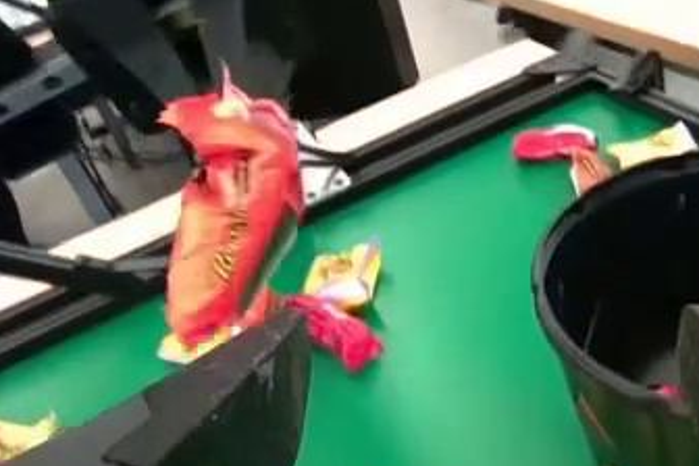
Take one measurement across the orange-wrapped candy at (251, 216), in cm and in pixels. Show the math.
Real span ~ 3.1 cm
Endpoints: (179, 216), (300, 216)
Span in the image = 300 - 179 = 121 px
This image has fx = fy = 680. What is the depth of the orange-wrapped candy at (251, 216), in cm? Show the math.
Distance = focal length * real span / span in the image = 680 * 3.1 / 121 = 17.4 cm
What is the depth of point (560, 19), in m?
0.87
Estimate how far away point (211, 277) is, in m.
0.18
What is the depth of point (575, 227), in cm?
34.0
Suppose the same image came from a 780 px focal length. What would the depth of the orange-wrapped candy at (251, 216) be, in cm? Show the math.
Distance = focal length * real span / span in the image = 780 * 3.1 / 121 = 20.0 cm
